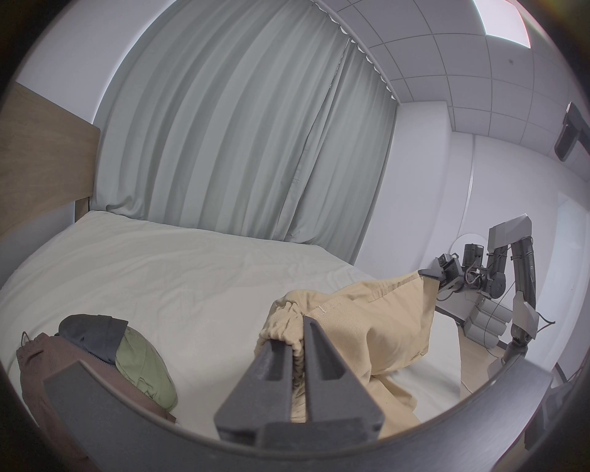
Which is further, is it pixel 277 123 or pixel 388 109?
pixel 388 109

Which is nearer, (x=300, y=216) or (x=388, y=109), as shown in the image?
(x=300, y=216)

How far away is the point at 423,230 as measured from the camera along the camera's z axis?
1.799 metres

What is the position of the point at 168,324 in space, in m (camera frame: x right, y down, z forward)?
(-0.290, 0.201, 0.275)

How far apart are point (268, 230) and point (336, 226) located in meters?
0.865

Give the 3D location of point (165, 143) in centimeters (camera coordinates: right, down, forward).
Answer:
(-76.1, -54.9, 68.9)

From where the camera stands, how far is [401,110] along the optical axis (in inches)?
71.11

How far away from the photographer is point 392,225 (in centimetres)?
196.7

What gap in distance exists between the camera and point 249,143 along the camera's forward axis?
3.282 feet

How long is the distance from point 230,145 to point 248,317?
1.039 m

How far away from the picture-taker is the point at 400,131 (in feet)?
6.064

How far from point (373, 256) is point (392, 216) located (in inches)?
24.12

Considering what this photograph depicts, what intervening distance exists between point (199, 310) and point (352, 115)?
2.001 metres

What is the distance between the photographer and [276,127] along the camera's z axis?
1.061 m

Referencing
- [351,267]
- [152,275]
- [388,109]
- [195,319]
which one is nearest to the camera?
[195,319]

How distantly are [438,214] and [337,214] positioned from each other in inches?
58.95

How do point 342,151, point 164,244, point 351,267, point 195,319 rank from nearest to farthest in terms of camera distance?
1. point 195,319
2. point 164,244
3. point 351,267
4. point 342,151

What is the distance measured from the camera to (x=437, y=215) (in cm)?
172.6

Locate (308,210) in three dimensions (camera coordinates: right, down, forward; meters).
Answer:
(0.126, -0.248, 1.494)

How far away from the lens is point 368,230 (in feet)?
7.035

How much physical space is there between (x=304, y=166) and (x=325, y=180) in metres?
0.293

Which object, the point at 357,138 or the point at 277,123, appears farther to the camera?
the point at 357,138

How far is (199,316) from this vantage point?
34.1 centimetres
